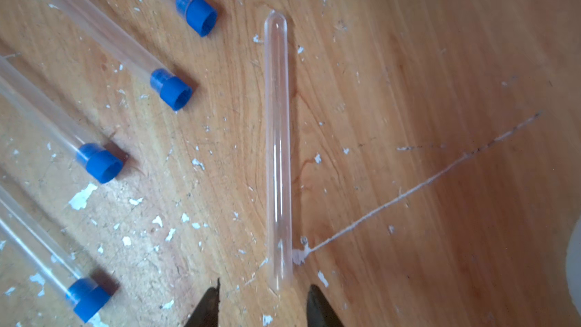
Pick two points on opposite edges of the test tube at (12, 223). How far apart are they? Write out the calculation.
Physical span ~ 1.9 cm
Edge pixels: (3, 233), (25, 211)
Span in pixels = sqrt((25 - 3)**2 + (233 - 211)**2) = 31 px
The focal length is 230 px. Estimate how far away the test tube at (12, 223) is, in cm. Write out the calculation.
Distance from the camera = focal length * physical span / span in pixels = 230 * 1.9 / 31 = 14.1 cm
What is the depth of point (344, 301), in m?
0.15
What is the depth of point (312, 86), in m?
0.15
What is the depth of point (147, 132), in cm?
14.6
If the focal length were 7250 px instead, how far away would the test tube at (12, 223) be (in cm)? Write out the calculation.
Distance from the camera = focal length * physical span / span in pixels = 7250 * 1.9 / 31 = 444.4 cm
